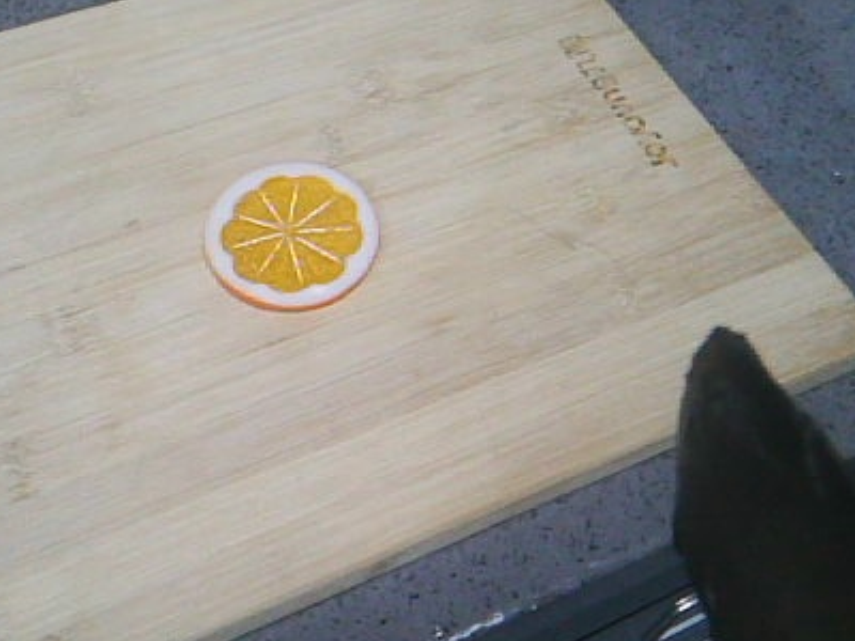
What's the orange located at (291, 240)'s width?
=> 2.2 inches
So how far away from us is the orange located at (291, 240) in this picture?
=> 13.3 inches
